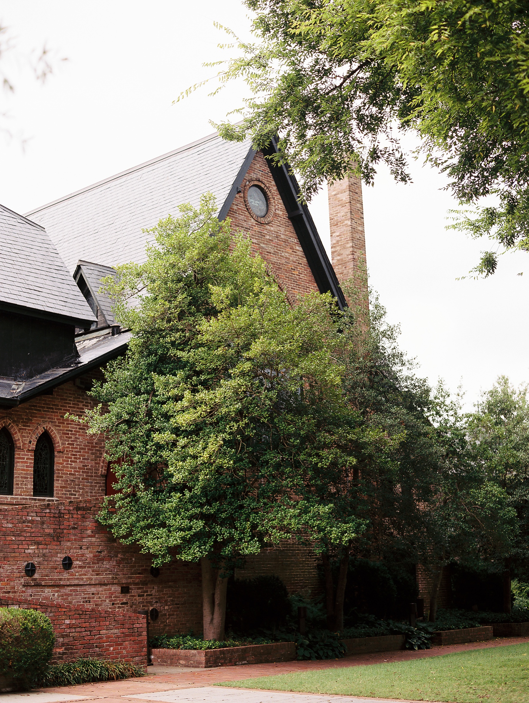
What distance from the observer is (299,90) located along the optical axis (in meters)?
11.2

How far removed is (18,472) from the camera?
13.9 metres

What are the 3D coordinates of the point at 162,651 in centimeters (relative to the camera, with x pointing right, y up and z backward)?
(-193, -569, -1378)

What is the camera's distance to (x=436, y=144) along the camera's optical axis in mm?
9828

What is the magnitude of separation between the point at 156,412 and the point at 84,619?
3.97 metres

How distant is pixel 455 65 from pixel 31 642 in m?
9.28

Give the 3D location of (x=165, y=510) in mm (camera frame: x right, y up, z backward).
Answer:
(-1860, -3004, -13688)

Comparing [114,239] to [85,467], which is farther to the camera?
[114,239]

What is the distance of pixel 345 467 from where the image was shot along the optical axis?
15.3 metres

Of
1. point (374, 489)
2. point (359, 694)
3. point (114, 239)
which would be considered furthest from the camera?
point (114, 239)

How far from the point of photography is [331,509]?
13.4 metres

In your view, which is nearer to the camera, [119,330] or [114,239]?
[119,330]

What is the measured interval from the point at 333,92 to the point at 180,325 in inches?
217

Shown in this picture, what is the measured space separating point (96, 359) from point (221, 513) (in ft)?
13.5

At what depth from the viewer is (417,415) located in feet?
58.8

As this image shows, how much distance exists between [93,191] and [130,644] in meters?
16.0

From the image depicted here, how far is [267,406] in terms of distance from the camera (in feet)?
44.8

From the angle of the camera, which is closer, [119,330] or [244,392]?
[244,392]

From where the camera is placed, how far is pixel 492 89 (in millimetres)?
7703

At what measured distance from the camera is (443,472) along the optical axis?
18.4 metres

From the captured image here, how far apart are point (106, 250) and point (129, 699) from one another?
13093mm

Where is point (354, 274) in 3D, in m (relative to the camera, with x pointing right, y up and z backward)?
(2.79, 2.38, -22.55)

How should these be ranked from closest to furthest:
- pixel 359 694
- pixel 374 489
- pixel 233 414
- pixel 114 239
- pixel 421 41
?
pixel 421 41 → pixel 359 694 → pixel 233 414 → pixel 374 489 → pixel 114 239
